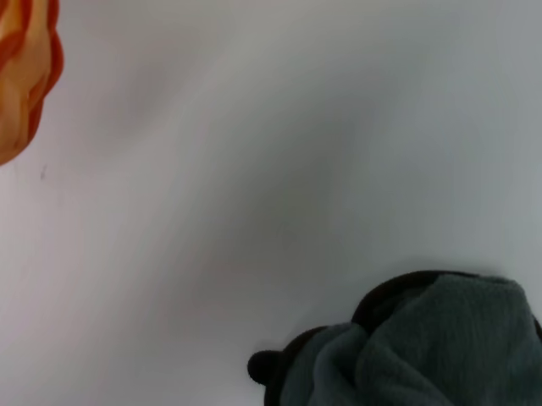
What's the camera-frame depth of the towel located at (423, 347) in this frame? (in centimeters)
21.4

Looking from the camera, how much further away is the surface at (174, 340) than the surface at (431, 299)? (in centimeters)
4.3

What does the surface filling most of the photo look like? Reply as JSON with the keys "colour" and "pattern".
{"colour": "white or light grey", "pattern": "plain"}

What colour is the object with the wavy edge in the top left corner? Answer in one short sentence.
The object is orange.

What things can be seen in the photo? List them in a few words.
Dark cloth in a black-rimmed holder, orange wavy-edged object, pale surface

